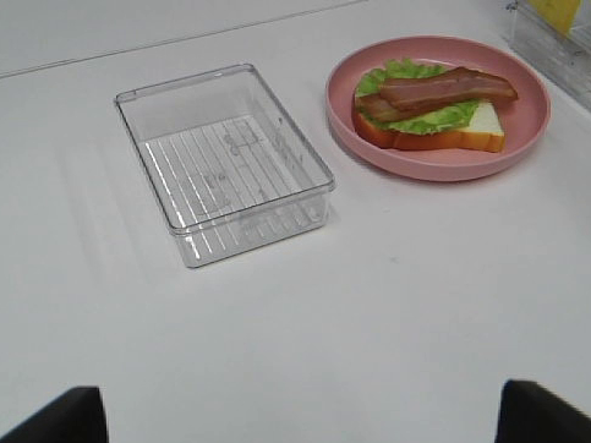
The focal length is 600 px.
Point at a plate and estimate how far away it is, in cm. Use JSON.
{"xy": [524, 119], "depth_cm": 57.2}
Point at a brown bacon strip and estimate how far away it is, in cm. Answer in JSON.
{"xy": [426, 94], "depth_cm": 56.4}
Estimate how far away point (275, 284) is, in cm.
46.1
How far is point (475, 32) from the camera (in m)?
0.707
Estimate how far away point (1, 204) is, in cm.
51.9
